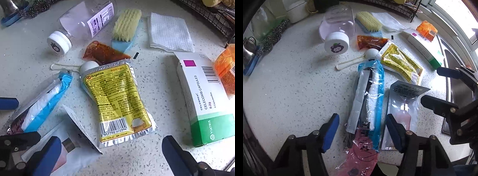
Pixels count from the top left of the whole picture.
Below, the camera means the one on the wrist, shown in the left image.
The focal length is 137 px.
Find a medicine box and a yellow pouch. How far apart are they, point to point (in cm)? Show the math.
Medicine box: pixel (207, 101), depth ≈ 13.3 cm
Yellow pouch: pixel (117, 101), depth ≈ 16.1 cm
Gap in the image plane ≈ 10.5 cm
Depth gap = 16.1 - 13.3 = 2.8 cm
Distance = √(gap in the image plane² + depth gap²) = √(10.5² + 2.8²) = 10.9 cm
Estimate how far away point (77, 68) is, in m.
0.199
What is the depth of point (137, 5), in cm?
26.2
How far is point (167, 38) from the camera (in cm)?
20.0
